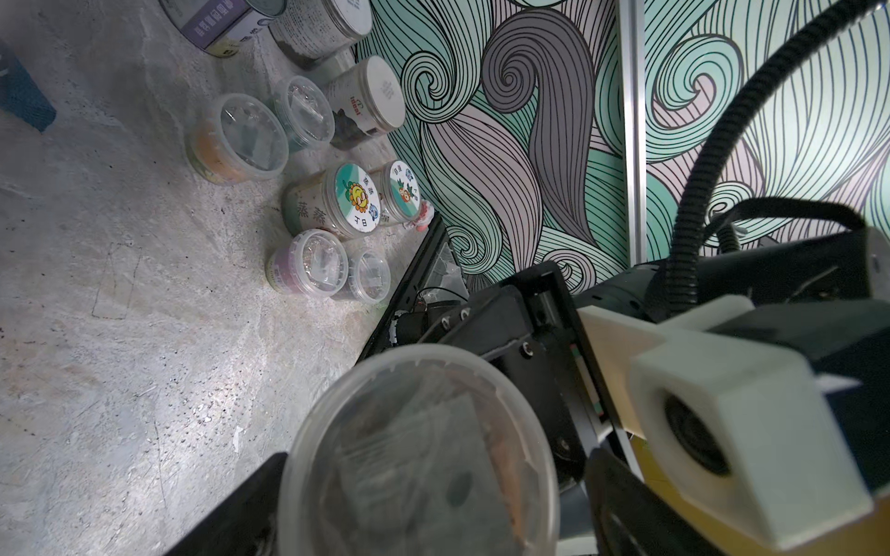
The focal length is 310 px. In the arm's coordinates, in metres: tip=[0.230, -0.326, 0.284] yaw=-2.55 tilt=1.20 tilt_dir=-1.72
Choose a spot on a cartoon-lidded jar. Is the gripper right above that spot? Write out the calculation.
Cartoon-lidded jar: at (335, 201)
Where the gripper would land: (439, 459)
Error right in the picture ≈ 0.111 m, ignoring height (the point only appears left of the landing spot because of the viewpoint)
Error up in the picture ≈ 0.197 m
Picture right, in the arm's axes = (cos(yaw), sin(yaw)) = (cos(-2.55), sin(-2.55)) = (-0.830, -0.558)
Picture up, in the arm's axes = (-sin(yaw), cos(yaw)) = (0.558, -0.830)
Move = error right * picture right + error up * picture up = 0.111 * (-0.830, -0.558) + 0.197 * (0.558, -0.830) = (0.018, -0.225) m
Goal = tip + move = (0.230, -0.326) + (0.018, -0.225) = (0.248, -0.551) m
Distance to move = sqrt(0.018^2 + (-0.225)^2) = 0.226 m
Lined up (within 0.02 m)? 0.226 >= 0.02, so no
